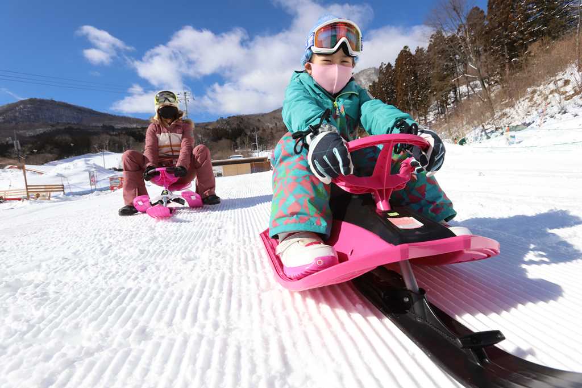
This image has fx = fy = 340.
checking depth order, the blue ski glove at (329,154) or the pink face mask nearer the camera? the blue ski glove
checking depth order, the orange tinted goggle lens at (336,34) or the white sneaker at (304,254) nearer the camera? the white sneaker
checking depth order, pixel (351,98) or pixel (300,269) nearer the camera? pixel (300,269)
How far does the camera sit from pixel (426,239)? 68.8 centimeters
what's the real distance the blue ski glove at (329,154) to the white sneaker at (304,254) 23.9 centimeters
